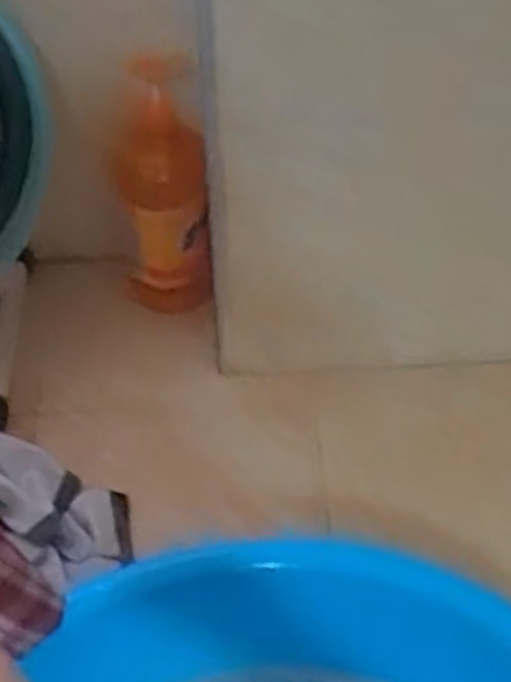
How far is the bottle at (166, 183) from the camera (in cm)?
103.9
